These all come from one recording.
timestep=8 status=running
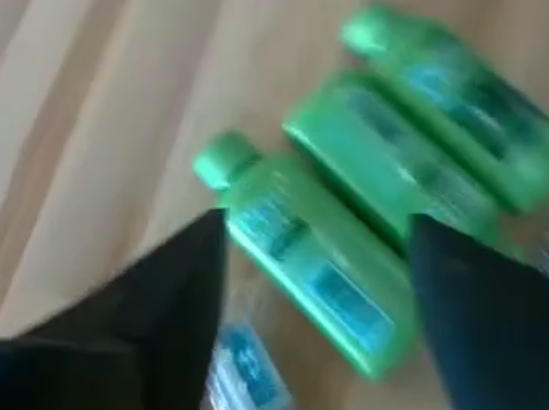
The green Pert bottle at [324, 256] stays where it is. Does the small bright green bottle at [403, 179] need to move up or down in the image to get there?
Down.
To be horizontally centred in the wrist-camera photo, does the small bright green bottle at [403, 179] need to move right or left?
Left.
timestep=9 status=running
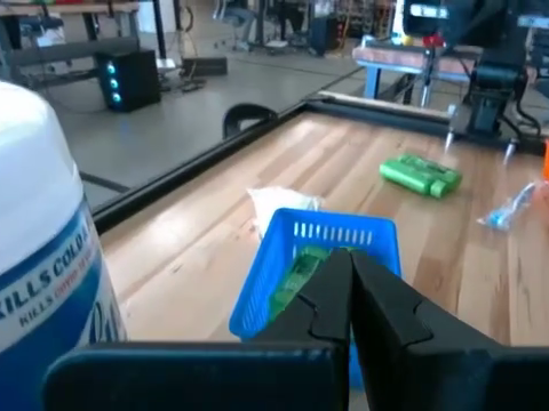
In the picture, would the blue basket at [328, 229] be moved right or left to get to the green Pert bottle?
Right.
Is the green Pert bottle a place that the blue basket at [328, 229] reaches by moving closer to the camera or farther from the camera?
Farther.
